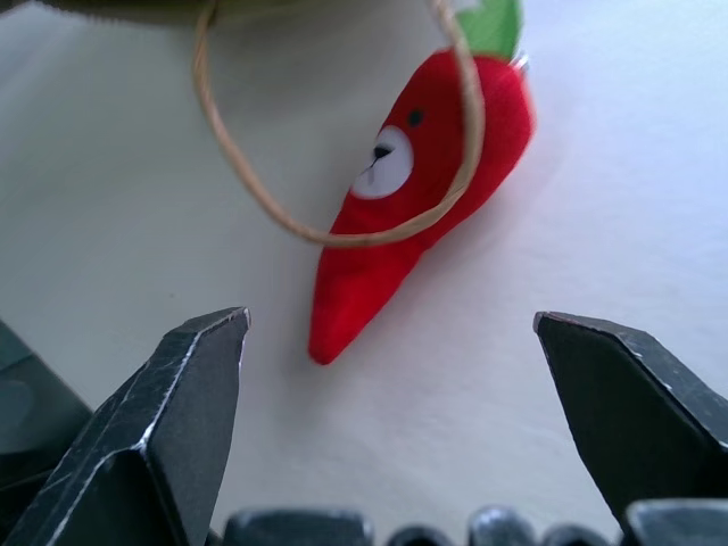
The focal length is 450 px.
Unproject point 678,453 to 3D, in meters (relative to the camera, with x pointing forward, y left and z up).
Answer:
(0.062, -0.045, -0.025)

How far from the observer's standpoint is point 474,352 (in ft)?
0.574

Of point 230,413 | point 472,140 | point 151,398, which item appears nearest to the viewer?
point 151,398

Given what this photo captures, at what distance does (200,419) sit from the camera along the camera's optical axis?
0.234 feet

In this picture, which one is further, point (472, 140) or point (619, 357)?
point (472, 140)

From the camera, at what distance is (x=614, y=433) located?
0.247ft

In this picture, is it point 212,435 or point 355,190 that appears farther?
point 355,190

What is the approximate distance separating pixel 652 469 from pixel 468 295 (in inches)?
4.66

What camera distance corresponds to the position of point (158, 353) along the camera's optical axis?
7.3 centimetres

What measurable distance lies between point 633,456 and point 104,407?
0.266 ft

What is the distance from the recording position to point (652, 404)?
6.6cm

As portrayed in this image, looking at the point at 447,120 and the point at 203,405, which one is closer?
the point at 203,405

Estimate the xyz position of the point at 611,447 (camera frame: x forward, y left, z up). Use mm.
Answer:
(76, -43, -30)

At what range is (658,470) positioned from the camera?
6.6 centimetres

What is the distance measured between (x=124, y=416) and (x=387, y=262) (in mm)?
123

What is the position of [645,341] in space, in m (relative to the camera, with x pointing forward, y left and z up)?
(0.075, -0.049, -0.012)

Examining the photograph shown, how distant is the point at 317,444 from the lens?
0.179 m

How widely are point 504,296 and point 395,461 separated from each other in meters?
0.077

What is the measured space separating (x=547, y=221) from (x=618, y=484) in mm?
128

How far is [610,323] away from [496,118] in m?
0.102

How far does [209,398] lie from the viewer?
0.250 feet

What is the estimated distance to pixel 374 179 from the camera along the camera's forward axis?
180 mm

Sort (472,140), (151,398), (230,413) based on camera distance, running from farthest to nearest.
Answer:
(472,140)
(230,413)
(151,398)
